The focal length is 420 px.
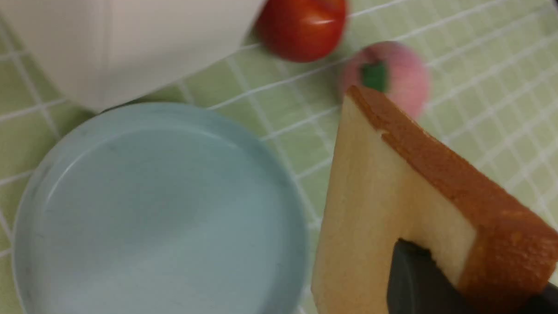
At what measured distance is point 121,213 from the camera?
0.26 m

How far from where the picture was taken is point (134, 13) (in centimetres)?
17.8

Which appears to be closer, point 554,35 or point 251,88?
point 251,88

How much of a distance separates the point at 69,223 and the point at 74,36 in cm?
10.9

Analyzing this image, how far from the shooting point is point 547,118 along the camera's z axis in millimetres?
561

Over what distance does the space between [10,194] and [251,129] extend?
0.553ft

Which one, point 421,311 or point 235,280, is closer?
point 421,311

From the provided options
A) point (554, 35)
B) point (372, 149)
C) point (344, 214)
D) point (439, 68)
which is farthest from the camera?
point (554, 35)

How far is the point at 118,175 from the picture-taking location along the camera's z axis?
26.8cm

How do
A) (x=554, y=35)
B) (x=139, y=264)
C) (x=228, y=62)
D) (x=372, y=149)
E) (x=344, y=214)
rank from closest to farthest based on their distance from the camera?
(x=372, y=149), (x=344, y=214), (x=139, y=264), (x=228, y=62), (x=554, y=35)

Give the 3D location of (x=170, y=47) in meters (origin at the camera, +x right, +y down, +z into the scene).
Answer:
(-0.058, -0.059, 0.225)

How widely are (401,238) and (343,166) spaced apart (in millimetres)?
56

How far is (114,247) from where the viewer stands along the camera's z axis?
9.91 inches

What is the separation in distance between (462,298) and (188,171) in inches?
8.94

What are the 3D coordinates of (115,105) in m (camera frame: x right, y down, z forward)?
(-0.102, -0.032, 0.261)

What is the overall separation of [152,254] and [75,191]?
60 mm

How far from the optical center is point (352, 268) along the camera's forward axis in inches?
6.14

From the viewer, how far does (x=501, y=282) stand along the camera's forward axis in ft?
0.29

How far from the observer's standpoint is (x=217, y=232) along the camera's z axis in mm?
289

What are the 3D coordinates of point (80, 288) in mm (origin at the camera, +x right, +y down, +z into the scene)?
(-112, 74, 235)

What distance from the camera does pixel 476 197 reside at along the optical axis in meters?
0.10

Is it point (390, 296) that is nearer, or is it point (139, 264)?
point (390, 296)

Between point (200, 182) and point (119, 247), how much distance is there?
0.07 m
